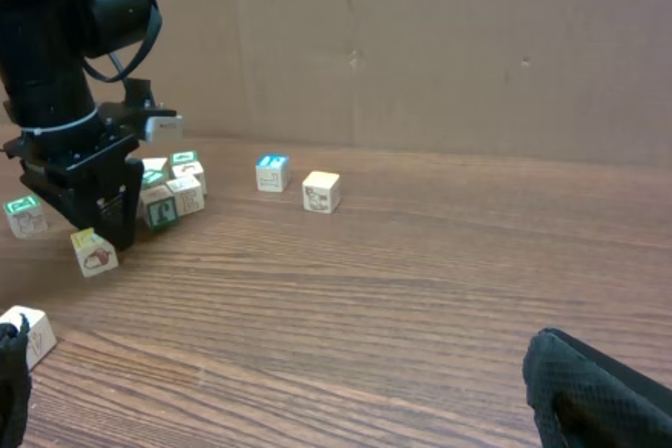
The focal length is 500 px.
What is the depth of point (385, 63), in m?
0.59
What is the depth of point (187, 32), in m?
0.67
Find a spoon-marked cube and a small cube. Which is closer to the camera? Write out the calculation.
Spoon-marked cube: at (97, 255), depth ≈ 42.9 cm
Small cube: at (321, 184), depth ≈ 49.2 cm
Depths: 42.9 < 49.2
Closer: spoon-marked cube
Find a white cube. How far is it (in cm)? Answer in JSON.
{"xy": [273, 163], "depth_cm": 54.3}
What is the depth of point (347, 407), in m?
0.30
